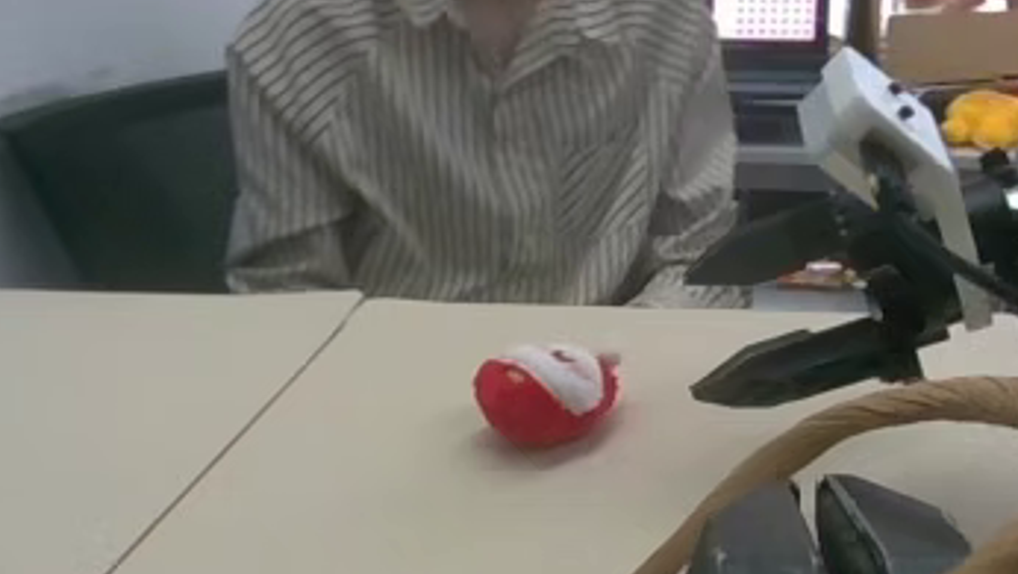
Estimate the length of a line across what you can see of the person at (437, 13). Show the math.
Real size ≈ 35.0 cm
Edge pixels: (248, 13), (707, 13)
Size in the image = 707 - 248 = 459 px
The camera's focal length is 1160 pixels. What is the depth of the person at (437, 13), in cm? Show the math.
Distance = focal length * real size / size in the image = 1160 * 35.0 / 459 = 88.5 cm
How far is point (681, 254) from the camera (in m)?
0.92
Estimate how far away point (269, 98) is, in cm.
85.9
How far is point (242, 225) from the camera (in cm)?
88.6
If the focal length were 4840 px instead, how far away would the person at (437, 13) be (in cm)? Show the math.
Distance = focal length * real size / size in the image = 4840 * 35.0 / 459 = 369.1 cm
